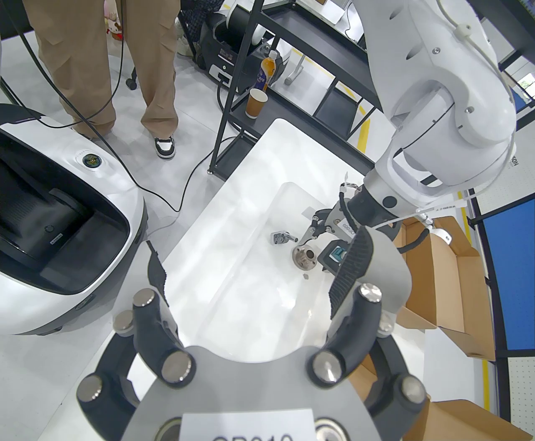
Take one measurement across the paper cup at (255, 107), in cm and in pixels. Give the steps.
Physical span ~ 10.9 cm
Endpoints: (253, 118), (259, 89)
Span in the image = sqrt((259 - 253)**2 + (118 - 89)**2) = 30 px
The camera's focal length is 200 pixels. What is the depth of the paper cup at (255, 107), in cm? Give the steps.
Depth = focal length * physical span / span in the image = 200 * 10.9 / 30 = 72.7 cm
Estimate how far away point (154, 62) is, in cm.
72.8
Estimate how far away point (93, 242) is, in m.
0.599
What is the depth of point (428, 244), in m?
0.480
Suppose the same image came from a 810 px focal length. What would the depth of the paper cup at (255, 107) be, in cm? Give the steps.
Depth = focal length * physical span / span in the image = 810 * 10.9 / 30 = 294.3 cm
